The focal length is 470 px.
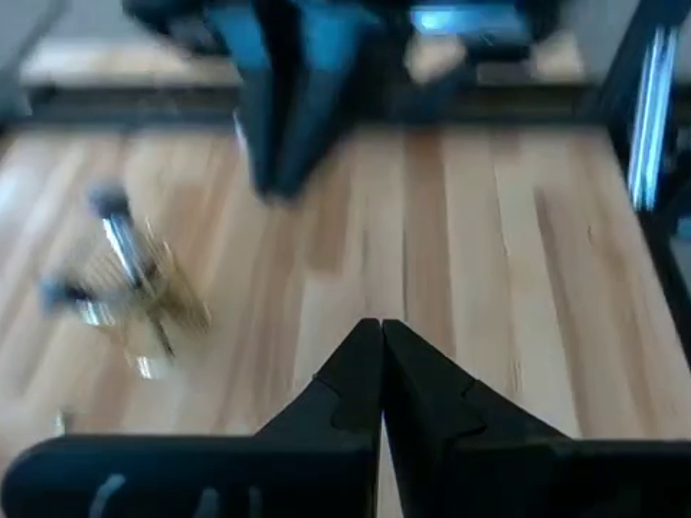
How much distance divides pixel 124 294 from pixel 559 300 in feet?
1.12

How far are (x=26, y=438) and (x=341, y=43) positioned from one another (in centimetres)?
37.8

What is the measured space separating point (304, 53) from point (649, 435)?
0.34 meters

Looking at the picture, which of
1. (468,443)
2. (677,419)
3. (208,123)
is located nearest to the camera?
(468,443)

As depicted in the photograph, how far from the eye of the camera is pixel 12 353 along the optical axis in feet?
1.31

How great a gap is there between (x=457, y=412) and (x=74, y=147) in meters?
0.61

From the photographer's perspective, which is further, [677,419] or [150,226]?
[150,226]

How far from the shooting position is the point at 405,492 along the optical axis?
3.22 inches

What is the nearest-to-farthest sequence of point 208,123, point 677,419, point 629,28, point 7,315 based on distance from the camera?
point 677,419 < point 7,315 < point 629,28 < point 208,123

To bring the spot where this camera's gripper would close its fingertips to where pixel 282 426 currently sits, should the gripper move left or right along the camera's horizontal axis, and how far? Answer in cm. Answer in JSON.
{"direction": "left", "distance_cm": 1.8}

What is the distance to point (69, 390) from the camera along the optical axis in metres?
0.38

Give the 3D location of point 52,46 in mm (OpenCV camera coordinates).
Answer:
(-410, -297, 648)

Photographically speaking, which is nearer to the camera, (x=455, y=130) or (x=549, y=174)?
(x=549, y=174)

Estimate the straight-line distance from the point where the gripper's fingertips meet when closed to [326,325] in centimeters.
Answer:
28.9

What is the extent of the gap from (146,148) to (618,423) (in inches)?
21.01

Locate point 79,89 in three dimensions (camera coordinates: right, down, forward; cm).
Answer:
(-33.3, -21.2, 58.0)

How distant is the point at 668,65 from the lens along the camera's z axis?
16.90 inches

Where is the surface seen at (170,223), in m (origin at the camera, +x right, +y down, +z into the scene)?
(-0.177, -0.036, 0.472)

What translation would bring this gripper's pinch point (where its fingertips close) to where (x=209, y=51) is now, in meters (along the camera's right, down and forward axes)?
(-0.084, -0.133, 0.144)

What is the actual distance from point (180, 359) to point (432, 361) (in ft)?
1.14

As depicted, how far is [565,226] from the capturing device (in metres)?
0.44

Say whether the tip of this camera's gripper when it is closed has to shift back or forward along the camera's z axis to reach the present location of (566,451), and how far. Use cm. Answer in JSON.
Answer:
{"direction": "back", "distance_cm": 7.3}

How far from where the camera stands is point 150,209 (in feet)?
1.59

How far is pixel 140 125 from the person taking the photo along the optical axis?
0.56 meters

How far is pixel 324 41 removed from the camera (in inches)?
6.98

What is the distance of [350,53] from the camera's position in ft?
0.59

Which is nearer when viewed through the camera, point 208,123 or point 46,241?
point 46,241
